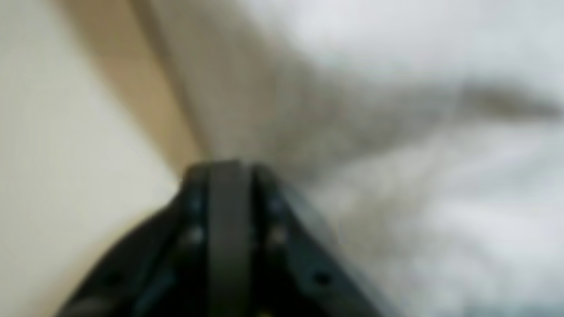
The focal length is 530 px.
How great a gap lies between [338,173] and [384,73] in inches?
0.98

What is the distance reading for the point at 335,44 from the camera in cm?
13.0

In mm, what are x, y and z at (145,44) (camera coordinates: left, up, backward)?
(35, 29, -136)

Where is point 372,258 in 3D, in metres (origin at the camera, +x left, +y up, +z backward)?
(-0.020, -0.023, -0.123)

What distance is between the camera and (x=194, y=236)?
0.315 ft

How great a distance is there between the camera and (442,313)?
119mm

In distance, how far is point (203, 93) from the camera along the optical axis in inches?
5.25

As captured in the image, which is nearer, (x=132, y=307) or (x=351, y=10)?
(x=132, y=307)

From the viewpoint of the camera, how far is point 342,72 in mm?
129

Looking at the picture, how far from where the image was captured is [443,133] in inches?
5.09

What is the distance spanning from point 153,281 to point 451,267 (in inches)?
2.66

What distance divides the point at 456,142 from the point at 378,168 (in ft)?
0.060

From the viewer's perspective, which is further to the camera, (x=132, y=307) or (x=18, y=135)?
(x=18, y=135)

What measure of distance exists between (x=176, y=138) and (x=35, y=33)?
4.8 centimetres

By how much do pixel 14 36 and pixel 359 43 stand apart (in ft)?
0.292

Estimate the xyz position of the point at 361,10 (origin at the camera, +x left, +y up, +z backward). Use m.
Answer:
(-0.018, 0.034, -0.133)

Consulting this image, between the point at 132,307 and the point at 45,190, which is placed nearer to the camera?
the point at 132,307

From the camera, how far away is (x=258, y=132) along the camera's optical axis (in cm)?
13.1

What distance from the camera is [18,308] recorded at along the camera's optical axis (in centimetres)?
12.7

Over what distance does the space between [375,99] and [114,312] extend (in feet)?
0.262

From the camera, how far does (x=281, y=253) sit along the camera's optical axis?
0.092m
